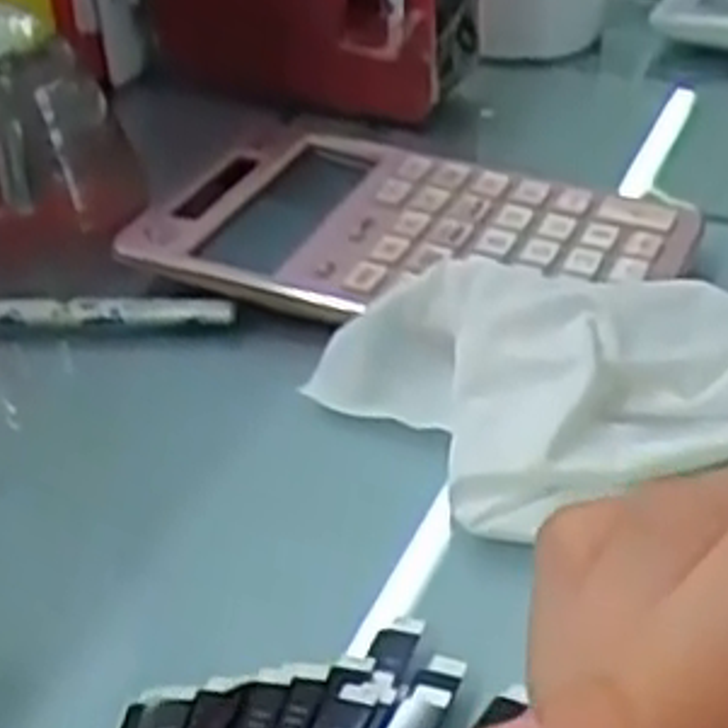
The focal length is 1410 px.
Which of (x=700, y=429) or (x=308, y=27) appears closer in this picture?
(x=700, y=429)

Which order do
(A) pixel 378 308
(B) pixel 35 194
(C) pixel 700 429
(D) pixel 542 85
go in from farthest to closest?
(D) pixel 542 85
(B) pixel 35 194
(A) pixel 378 308
(C) pixel 700 429

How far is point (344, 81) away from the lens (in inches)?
23.22

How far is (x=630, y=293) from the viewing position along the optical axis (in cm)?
41.2

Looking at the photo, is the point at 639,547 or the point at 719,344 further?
the point at 719,344

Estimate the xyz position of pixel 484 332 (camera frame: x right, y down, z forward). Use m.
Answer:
(0.036, -0.009, 0.415)

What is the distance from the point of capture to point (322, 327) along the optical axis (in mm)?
455

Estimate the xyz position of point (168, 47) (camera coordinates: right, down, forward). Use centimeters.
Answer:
(-8.3, -13.5, 62.4)

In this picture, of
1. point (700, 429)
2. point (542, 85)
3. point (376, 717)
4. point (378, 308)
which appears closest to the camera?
point (376, 717)

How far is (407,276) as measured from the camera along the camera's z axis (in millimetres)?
451

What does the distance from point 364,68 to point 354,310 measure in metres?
0.17

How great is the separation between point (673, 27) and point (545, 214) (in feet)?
0.67

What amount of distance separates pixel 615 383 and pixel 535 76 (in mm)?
287

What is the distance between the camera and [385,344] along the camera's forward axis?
0.43m

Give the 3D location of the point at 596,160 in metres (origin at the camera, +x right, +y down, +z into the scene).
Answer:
(0.114, -0.099, 0.694)

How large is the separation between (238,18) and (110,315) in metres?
0.19

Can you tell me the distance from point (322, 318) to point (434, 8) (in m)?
0.16

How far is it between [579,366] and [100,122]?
0.20 metres

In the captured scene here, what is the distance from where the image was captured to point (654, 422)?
0.40m

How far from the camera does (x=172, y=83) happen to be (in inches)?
24.80

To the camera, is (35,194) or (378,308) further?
(35,194)

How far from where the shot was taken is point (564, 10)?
683 millimetres

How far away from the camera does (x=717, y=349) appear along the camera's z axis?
1.329ft
